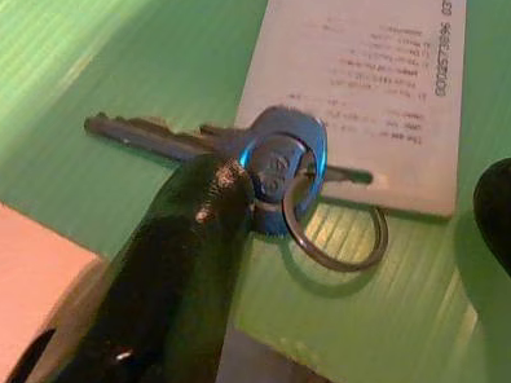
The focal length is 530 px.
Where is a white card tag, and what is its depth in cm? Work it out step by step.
Pixel: (360, 48)
Edges: (255, 49), (462, 83)
Span in pixels = sqrt((462 - 255)^2 + (83 - 49)^2) = 210 px
Physical span ≈ 4.8 cm
Depth = focal length * physical span / span in pixels = 530 * 4.8 / 210 = 12.1 cm
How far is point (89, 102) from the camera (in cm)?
11.7
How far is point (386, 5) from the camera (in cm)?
12.9
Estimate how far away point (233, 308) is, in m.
0.10
